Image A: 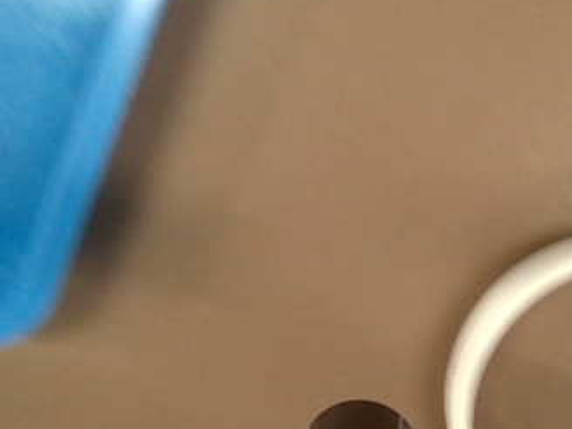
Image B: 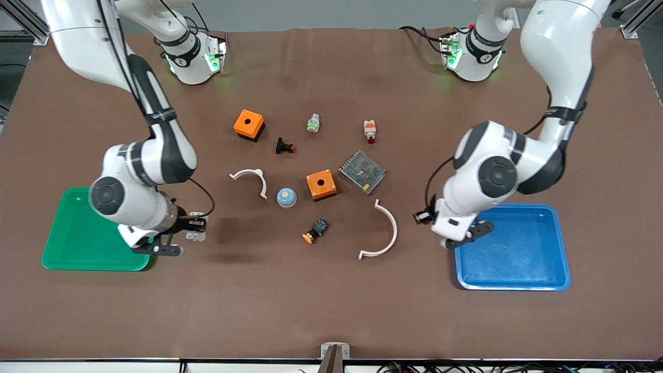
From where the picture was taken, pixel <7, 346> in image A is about 34 cm away.
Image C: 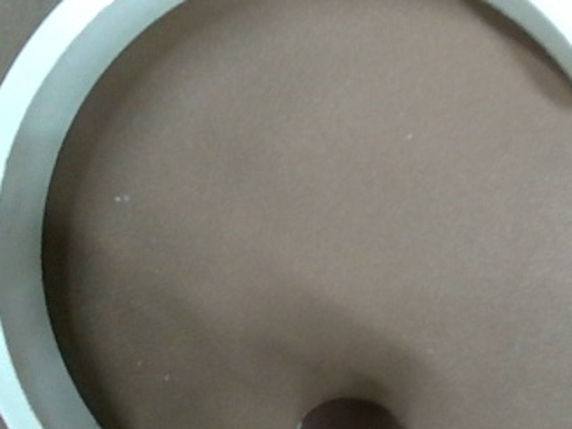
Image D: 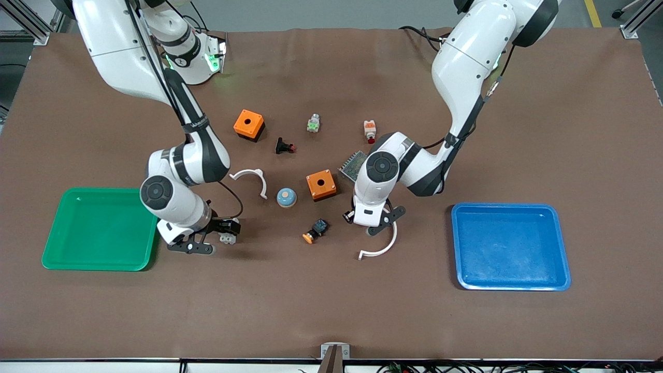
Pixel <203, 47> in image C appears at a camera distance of 17 cm.
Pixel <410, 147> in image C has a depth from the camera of 17 cm.
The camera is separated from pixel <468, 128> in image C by 17 cm.
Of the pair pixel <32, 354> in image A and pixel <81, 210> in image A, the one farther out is pixel <32, 354> in image A.
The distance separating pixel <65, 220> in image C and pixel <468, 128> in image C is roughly 10 cm.
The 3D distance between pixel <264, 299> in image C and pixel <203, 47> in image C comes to 6 cm.
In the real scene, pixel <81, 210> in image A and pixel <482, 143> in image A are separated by 17 cm, point to point.
